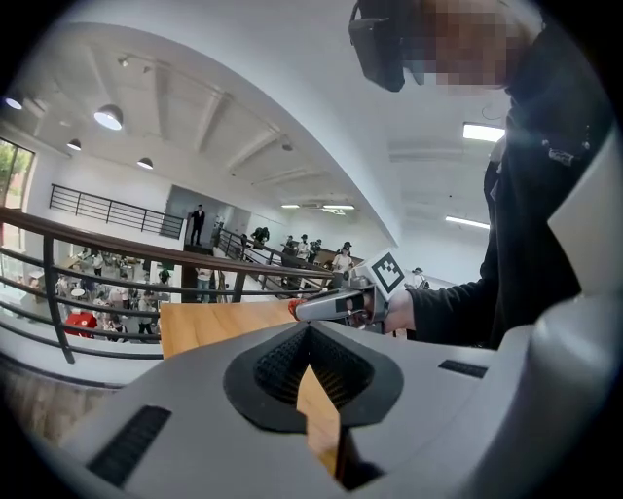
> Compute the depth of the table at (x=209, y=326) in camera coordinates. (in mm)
approximately 542 mm
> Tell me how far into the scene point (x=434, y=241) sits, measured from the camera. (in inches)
approximately 145.8 in
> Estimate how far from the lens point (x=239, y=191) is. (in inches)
approximately 227.7 in
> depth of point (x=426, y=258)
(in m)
approximately 3.788 m
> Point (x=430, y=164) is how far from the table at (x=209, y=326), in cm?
approximately 377.2 cm
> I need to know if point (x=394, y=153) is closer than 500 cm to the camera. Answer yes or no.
yes
